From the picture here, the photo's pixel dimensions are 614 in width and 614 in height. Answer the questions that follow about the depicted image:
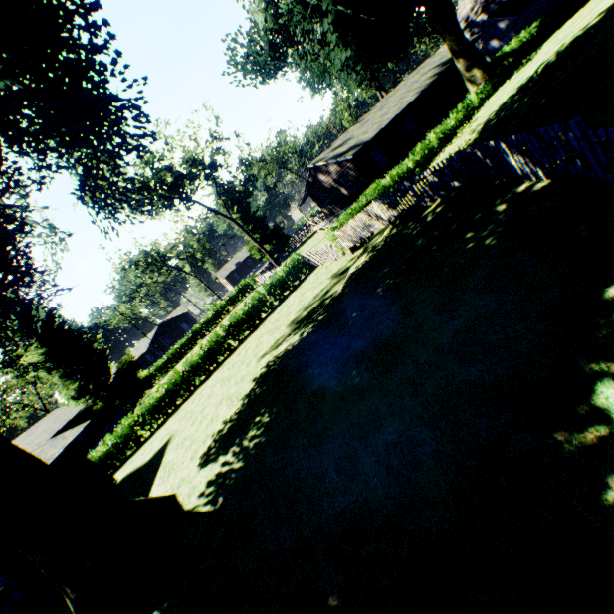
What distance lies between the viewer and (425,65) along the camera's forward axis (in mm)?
35346

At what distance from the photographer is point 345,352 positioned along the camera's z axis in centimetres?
1026

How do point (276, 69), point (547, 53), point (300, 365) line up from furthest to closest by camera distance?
point (276, 69) → point (547, 53) → point (300, 365)

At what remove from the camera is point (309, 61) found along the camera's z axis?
89.5ft

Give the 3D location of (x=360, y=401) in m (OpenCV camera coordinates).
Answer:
(1.30, 2.29, 7.69)

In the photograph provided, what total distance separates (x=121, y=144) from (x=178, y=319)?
60.7 m

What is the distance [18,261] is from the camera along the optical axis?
15.9 m

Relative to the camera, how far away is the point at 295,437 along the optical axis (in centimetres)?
858

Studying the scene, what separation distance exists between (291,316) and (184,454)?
8.92 meters

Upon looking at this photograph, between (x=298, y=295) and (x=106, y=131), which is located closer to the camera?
(x=106, y=131)

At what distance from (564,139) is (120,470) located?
25.9 metres

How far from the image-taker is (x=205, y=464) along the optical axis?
11.5 metres

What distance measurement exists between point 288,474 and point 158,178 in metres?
34.4

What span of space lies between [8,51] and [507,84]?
2189 centimetres

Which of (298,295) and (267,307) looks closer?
(298,295)

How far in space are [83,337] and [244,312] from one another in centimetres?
2428

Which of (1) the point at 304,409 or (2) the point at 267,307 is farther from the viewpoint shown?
(2) the point at 267,307

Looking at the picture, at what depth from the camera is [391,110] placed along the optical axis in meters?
29.6

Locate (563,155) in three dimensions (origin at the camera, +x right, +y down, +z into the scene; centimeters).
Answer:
(490, -288, 600)

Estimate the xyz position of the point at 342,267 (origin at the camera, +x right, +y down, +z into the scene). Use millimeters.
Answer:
(2196, -2412, 19340)

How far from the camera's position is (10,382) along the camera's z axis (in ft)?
168

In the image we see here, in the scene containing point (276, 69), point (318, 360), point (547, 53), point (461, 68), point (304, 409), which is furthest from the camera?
point (461, 68)

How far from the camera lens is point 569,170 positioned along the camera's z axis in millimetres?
6198
